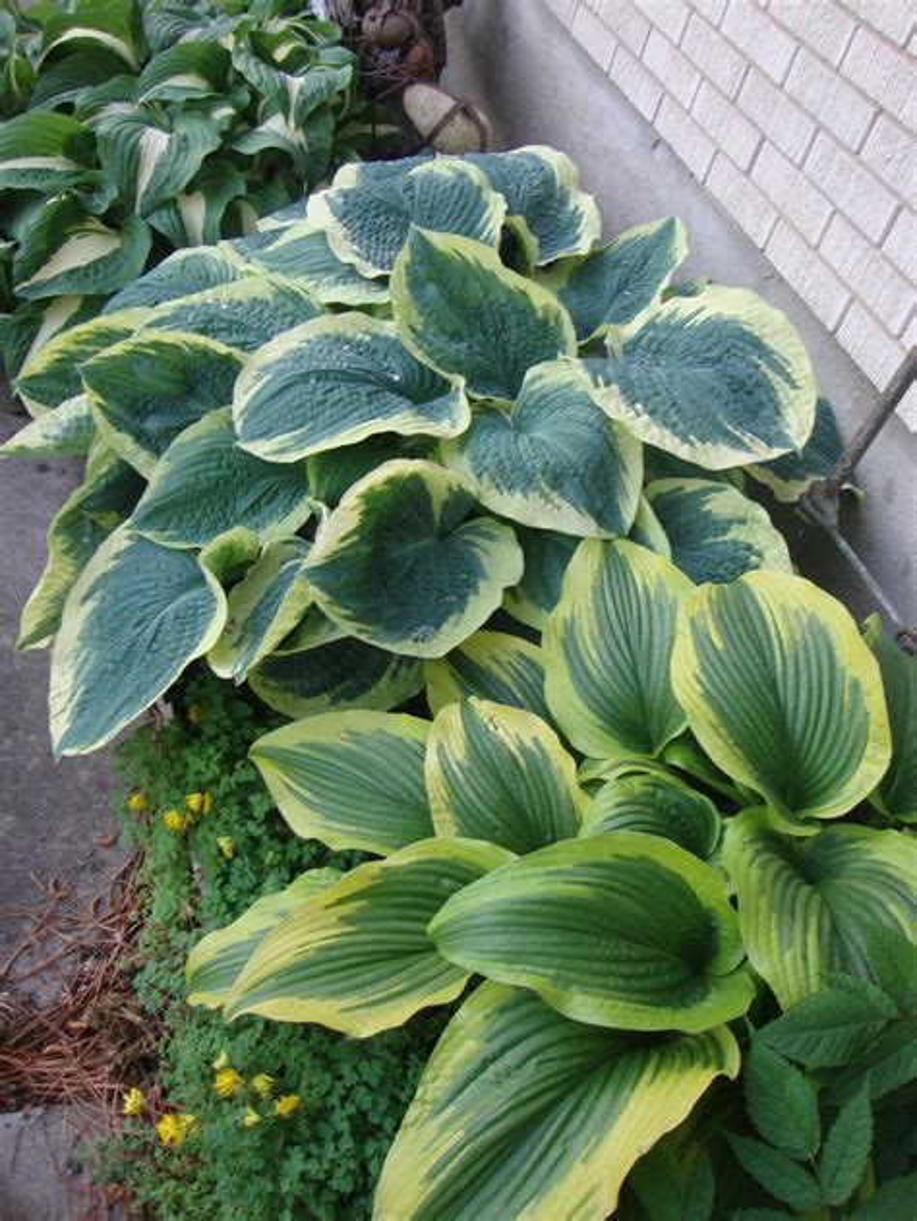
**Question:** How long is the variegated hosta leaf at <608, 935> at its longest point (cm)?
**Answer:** Approximately 23.8 centimetres.

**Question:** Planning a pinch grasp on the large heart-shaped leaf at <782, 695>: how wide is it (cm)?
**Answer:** It measures about 16.7 centimetres.

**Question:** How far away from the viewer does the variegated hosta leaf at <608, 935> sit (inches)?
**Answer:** 51.4 inches.

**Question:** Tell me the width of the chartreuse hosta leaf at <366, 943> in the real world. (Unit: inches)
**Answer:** It's about 5.0 inches across.

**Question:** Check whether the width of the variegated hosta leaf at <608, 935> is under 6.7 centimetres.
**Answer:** nope

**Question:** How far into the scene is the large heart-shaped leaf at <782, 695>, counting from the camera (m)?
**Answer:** It's about 1.475 metres away.

